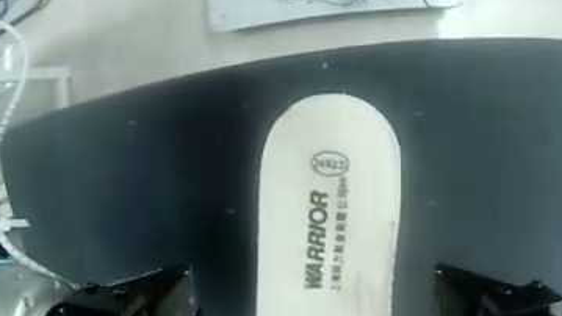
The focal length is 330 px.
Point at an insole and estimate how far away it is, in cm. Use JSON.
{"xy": [331, 240], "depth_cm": 15.4}
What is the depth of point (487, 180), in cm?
30.0
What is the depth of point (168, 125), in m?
0.336
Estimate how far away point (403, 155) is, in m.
0.308
